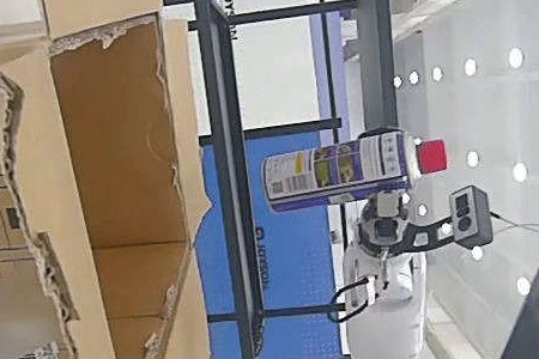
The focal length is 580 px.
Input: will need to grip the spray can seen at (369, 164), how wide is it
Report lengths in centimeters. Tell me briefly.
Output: The true width of the spray can seen at (369, 164) is 6.2 cm.
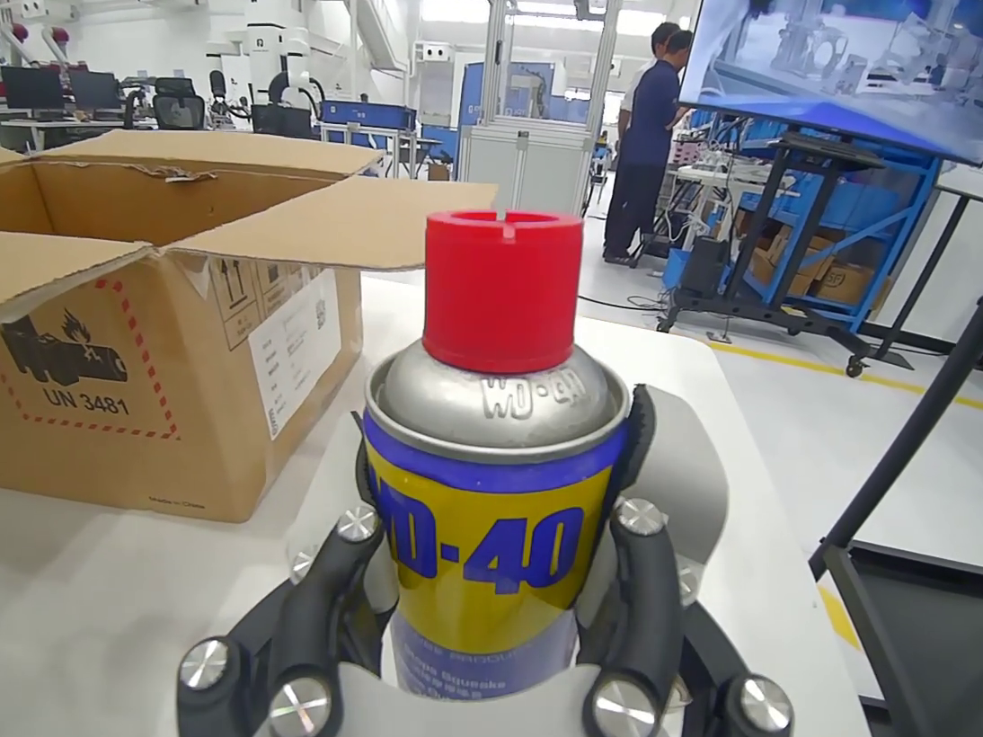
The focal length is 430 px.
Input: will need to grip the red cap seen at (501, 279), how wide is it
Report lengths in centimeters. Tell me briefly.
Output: The true width of the red cap seen at (501, 279) is 3.1 cm.
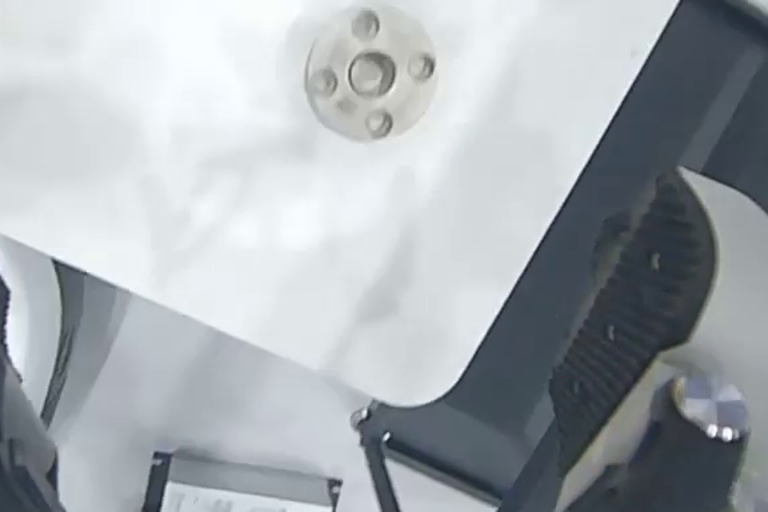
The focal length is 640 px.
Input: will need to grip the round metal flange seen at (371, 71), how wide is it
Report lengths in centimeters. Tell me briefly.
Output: The true width of the round metal flange seen at (371, 71) is 5.8 cm.
